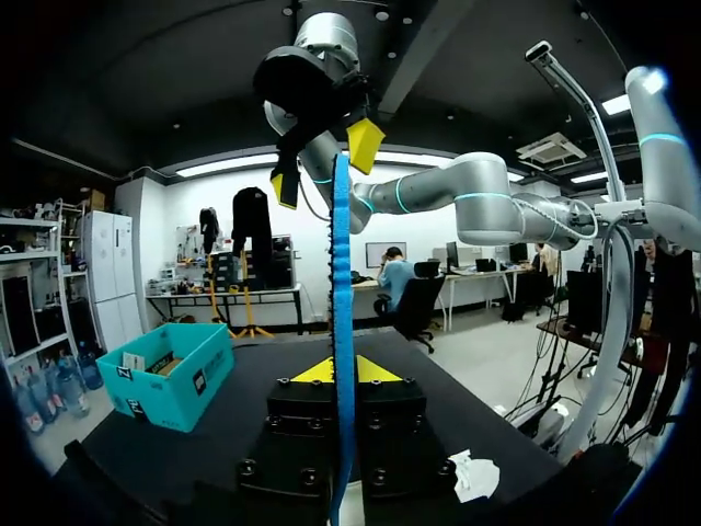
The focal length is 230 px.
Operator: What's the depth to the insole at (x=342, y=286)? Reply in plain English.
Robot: From where the picture was taken, the insole at (x=342, y=286) is about 6.7 cm away.
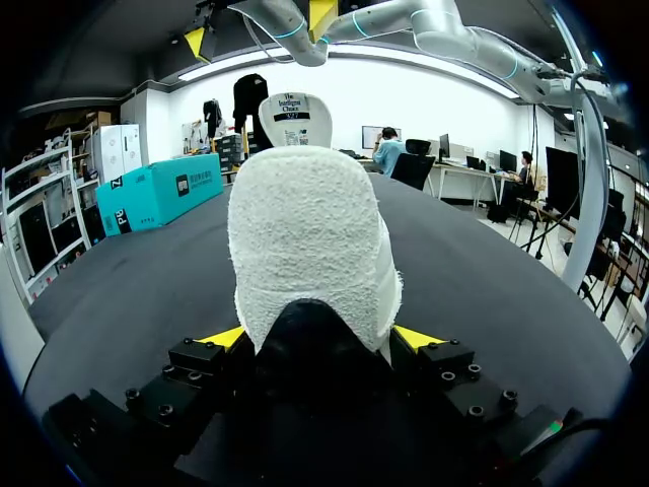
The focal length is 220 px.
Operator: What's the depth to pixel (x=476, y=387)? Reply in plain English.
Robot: From where the picture was taken, pixel (x=476, y=387) is about 4.4 cm away.
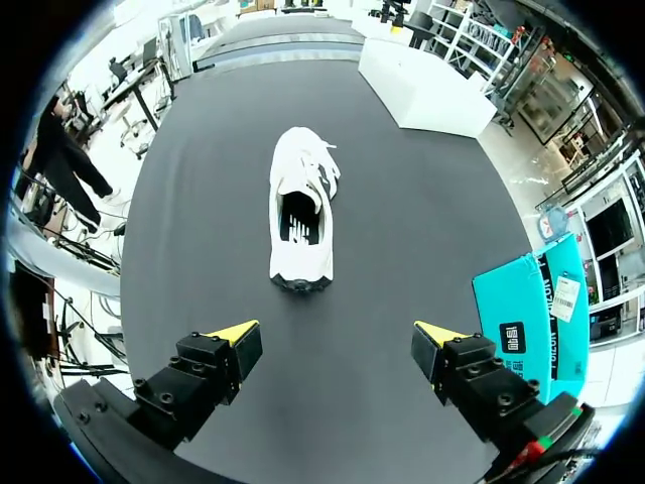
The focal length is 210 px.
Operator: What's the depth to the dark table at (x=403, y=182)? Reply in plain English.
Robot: From where the picture was taken, the dark table at (x=403, y=182) is about 39.5 cm away.
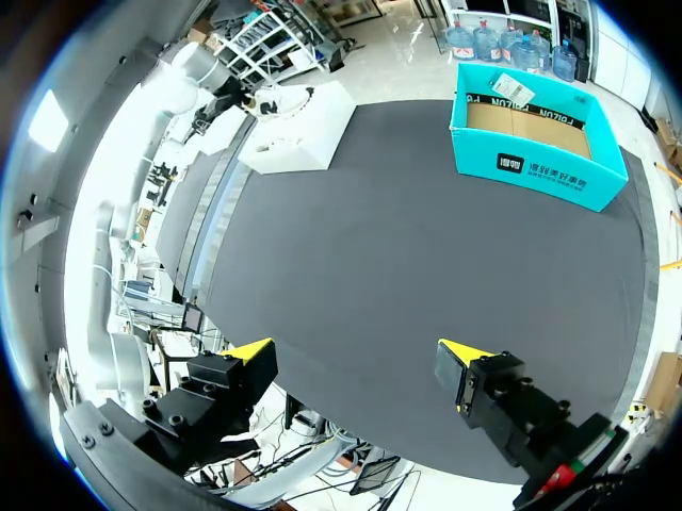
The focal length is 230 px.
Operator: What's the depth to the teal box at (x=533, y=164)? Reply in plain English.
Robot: From where the picture was taken, the teal box at (x=533, y=164) is about 30.5 cm away.
